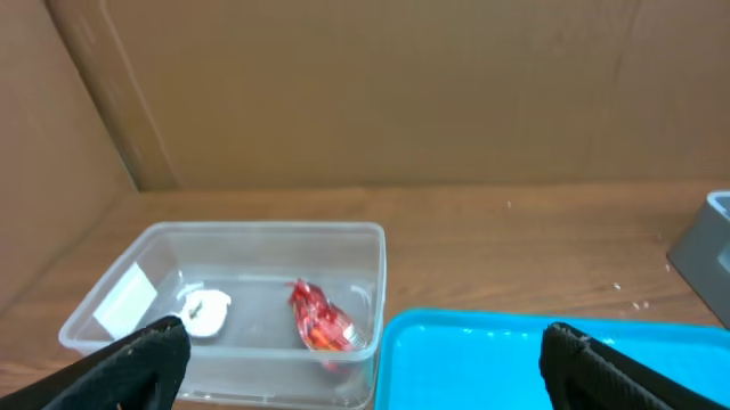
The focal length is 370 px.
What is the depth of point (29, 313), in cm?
51.9
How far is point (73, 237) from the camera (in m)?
0.65
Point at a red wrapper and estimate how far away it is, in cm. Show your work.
Position in the image: (327, 329)
Opposite edges: (303, 340), (336, 307)
Span in pixels = sqrt((336 - 303)^2 + (340 - 307)^2) = 47 px
Real span: about 5.4 cm
Distance = focal length * real span / span in pixels = 370 * 5.4 / 47 = 42.5 cm
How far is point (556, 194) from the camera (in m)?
0.67
